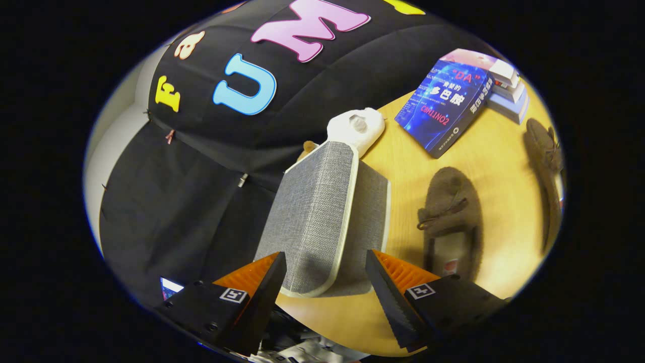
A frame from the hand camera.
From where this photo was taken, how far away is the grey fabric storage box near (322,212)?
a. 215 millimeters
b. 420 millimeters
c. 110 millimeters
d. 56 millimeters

a

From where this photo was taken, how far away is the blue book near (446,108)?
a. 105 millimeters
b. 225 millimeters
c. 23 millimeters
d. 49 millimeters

b

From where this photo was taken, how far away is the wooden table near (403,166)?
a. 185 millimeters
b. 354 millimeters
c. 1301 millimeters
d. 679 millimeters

b

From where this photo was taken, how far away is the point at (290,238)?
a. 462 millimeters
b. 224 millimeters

b

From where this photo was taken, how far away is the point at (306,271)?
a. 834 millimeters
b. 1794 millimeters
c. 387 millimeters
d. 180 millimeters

d

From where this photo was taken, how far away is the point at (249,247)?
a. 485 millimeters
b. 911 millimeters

b

